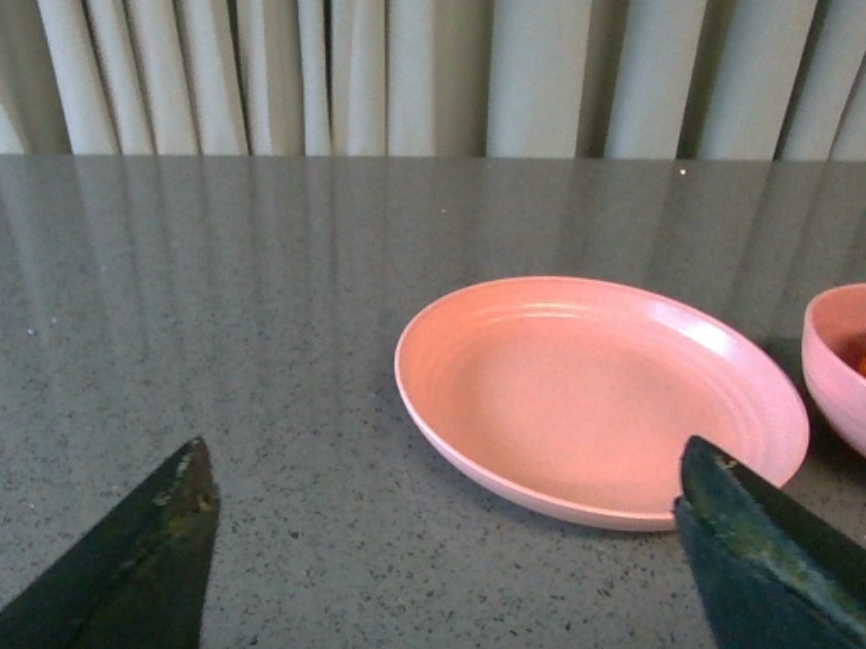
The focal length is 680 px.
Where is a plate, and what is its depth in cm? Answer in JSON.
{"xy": [563, 388], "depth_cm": 36.5}
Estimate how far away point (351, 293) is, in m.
0.465
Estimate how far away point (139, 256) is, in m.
0.513
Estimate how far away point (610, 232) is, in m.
0.563
